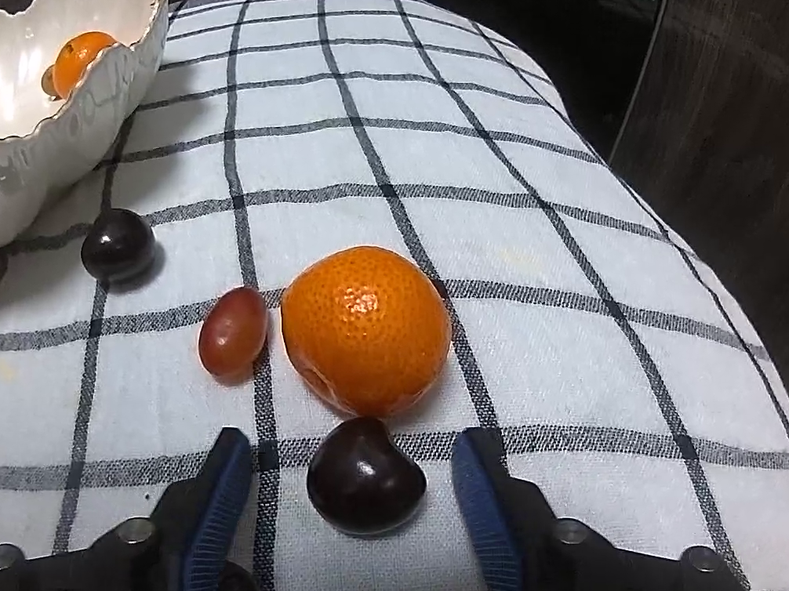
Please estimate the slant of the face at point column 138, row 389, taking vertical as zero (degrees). 90
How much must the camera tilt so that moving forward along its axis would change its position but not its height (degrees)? 52
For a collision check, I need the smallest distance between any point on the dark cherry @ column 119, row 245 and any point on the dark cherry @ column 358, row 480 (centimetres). 9.5
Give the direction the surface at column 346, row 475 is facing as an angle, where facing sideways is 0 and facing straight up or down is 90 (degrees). 69
